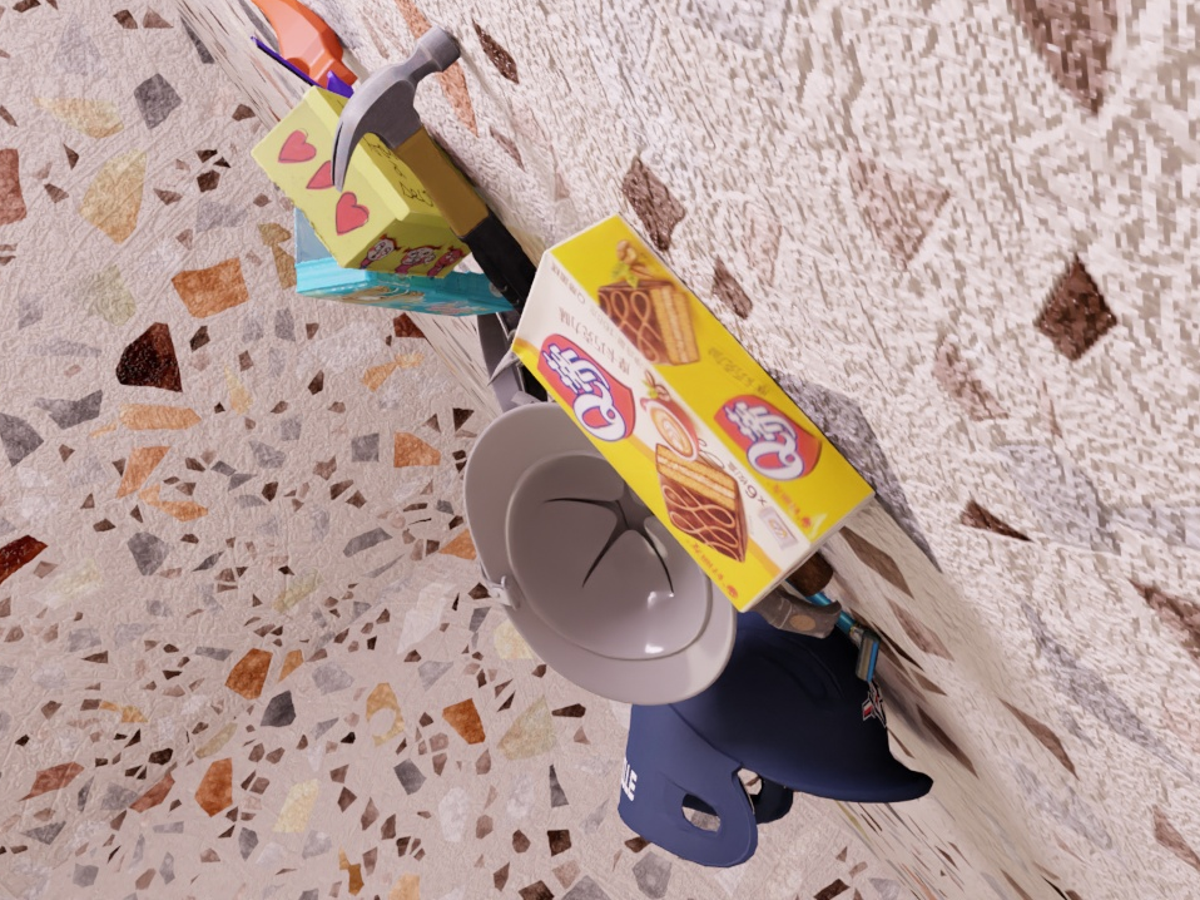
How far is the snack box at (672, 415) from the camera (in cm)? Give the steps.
Opposite edges: (542, 256), (813, 553)
True span across the line of sight ≈ 24.4 cm
Span in pixels = √((813 − 542)² + (553 − 256)²) = 402 px
Focal length ≈ 1150 px
Distance from the camera = focal length × true span ÷ span in pixels = 1150 × 24.4 ÷ 402 = 69.8 cm
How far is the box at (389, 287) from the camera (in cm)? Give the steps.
Opposite edges: (294, 234), (511, 309)
True span across the line of sight ≈ 22.1 cm
Span in pixels = √((511 − 294)² + (309 − 234)²) = 230 px
Distance from the camera = focal length × true span ÷ span in pixels = 1150 × 22.1 ÷ 230 = 110.5 cm
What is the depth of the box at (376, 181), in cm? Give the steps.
Opposite edges: (302, 97), (445, 275)
True span across the line of sight ≈ 18.5 cm
Span in pixels = √((445 − 302)² + (275 − 97)²) = 228 px
Distance from the camera = focal length × true span ÷ span in pixels = 1150 × 18.5 ÷ 228 = 93.3 cm
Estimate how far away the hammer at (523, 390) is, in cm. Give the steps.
Opposite edges: (487, 368), (825, 586)
True span across the line of sight ≈ 31.3 cm
Span in pixels = √((825 − 487)² + (586 − 368)²) = 402 px
Distance from the camera = focal length × true span ÷ span in pixels = 1150 × 31.3 ÷ 402 = 89.5 cm
